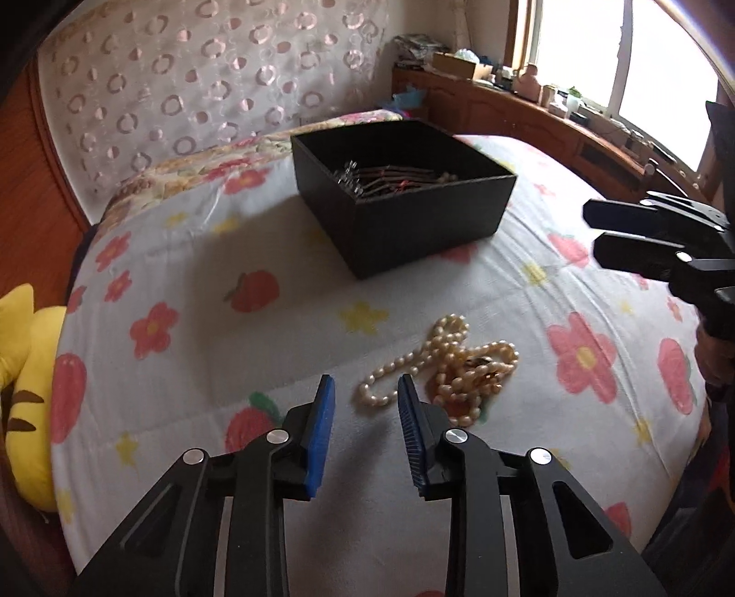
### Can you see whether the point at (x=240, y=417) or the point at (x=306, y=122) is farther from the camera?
the point at (x=306, y=122)

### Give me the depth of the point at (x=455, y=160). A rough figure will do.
21 centimetres

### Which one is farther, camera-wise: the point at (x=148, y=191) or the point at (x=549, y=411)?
the point at (x=148, y=191)

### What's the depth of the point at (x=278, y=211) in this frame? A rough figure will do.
22 centimetres

